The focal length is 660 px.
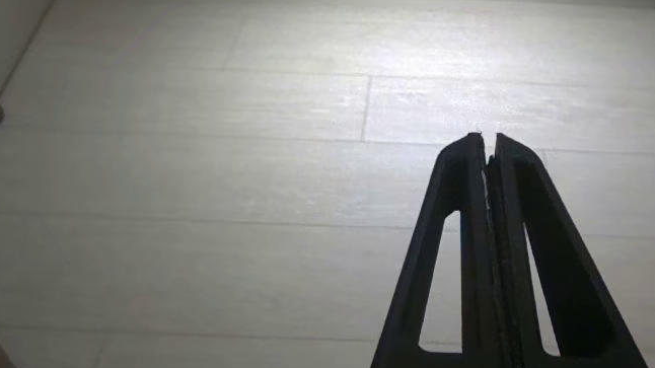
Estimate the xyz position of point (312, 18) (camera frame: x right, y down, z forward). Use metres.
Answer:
(-0.025, -0.358, 1.441)

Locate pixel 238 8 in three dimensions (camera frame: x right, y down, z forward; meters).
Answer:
(-0.186, -0.386, 1.486)

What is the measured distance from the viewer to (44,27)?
1456 mm

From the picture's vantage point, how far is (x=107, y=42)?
1.40 meters

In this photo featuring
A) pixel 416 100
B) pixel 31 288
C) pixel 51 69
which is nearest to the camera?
pixel 31 288

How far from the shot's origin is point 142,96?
1270 mm

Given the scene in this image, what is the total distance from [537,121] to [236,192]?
54.3 centimetres

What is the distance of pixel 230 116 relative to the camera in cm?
121.7

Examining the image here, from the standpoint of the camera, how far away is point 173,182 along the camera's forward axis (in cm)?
110.2

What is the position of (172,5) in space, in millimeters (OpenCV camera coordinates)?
(-328, -391, 1502)

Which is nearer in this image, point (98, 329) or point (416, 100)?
point (98, 329)

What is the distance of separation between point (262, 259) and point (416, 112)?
1.354ft

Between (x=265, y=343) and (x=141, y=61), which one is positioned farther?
(x=141, y=61)

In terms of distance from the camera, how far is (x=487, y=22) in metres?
1.40

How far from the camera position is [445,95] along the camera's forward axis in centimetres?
122.4

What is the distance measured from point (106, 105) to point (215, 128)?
21.4cm

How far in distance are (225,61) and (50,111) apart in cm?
32.3

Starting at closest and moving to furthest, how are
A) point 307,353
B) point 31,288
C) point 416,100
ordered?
1. point 307,353
2. point 31,288
3. point 416,100

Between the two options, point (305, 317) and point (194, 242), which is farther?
point (194, 242)

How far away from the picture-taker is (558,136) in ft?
3.69

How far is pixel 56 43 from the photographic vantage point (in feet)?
4.63

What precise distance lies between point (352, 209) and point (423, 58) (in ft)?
1.43

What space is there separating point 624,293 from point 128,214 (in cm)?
74.6
